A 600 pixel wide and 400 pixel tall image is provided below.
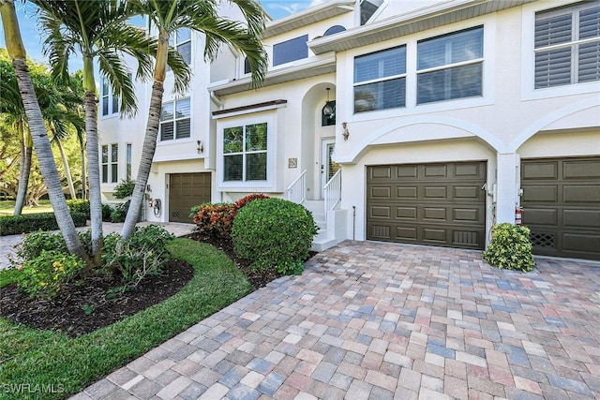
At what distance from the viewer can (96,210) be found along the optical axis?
450 cm

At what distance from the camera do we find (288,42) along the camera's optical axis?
10.2 meters

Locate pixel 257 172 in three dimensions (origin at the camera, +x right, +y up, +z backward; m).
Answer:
(-1.50, 0.96, -9.59)

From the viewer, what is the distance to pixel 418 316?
11.5 ft

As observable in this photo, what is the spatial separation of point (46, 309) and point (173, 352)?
195 centimetres

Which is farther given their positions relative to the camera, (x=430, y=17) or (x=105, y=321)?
(x=430, y=17)

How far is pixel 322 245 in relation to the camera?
22.7 ft

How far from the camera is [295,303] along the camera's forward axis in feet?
12.7

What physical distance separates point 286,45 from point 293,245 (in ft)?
27.6

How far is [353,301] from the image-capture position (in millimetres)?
3955

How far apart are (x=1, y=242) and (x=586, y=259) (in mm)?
15159

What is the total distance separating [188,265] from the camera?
209 inches

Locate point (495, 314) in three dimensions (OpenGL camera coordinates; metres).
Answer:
(2.55, -1.49, -3.55)

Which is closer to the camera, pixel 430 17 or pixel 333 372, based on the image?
pixel 333 372

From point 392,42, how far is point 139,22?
19.7ft

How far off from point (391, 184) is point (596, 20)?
517cm

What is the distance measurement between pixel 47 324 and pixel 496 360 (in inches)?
188

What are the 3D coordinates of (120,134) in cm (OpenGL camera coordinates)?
(-867, 317, -1313)

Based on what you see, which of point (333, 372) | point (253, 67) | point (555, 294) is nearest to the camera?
point (333, 372)

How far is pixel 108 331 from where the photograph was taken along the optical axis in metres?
2.97

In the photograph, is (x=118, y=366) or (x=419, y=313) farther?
(x=419, y=313)

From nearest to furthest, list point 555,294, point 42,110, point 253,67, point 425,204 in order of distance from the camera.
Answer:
point 555,294 < point 253,67 < point 425,204 < point 42,110

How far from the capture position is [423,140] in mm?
7008
